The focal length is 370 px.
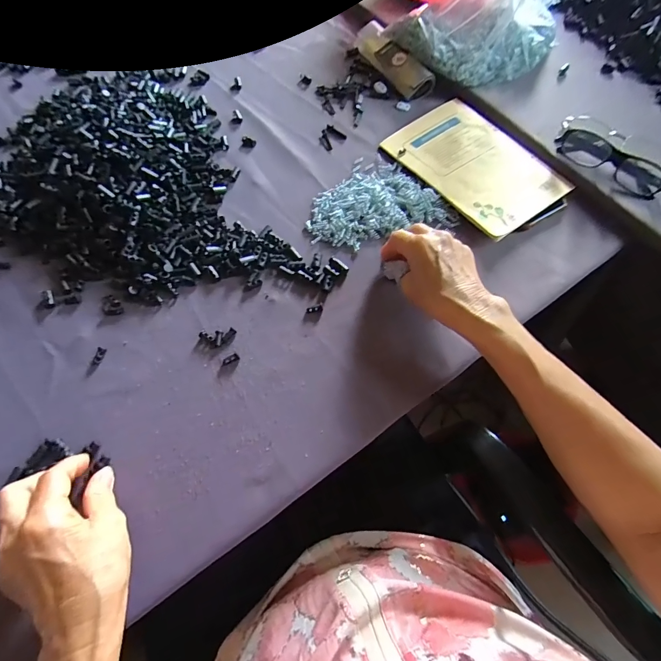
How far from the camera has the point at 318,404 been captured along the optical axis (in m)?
0.343

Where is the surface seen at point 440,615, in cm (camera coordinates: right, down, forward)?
(8.1, 20.9, 27.1)

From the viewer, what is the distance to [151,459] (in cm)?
31.7

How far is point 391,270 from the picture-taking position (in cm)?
38.9

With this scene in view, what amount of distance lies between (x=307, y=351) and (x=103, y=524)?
0.683 ft

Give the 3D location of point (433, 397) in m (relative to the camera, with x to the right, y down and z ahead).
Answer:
(0.238, 0.154, 0.851)

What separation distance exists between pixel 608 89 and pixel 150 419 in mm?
768

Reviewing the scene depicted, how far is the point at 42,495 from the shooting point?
0.251 metres

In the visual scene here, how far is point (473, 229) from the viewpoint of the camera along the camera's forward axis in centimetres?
42.8

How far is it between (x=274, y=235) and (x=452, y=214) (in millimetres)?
215

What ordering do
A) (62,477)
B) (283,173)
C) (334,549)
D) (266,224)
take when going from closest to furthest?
(62,477) → (334,549) → (266,224) → (283,173)

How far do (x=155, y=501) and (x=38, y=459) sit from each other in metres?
0.107

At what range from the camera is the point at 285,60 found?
58.4 centimetres

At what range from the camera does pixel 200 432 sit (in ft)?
1.086

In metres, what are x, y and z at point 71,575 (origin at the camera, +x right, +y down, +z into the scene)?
(-0.161, 0.152, 0.229)

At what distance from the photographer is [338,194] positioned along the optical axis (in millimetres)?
446

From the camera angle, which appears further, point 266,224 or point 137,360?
point 266,224

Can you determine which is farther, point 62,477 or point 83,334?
point 83,334

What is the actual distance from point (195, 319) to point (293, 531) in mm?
297

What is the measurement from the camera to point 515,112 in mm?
539

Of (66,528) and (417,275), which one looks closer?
(66,528)

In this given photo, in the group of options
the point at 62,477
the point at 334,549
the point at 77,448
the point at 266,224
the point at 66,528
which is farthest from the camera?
the point at 266,224

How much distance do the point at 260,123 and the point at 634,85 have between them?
0.565m
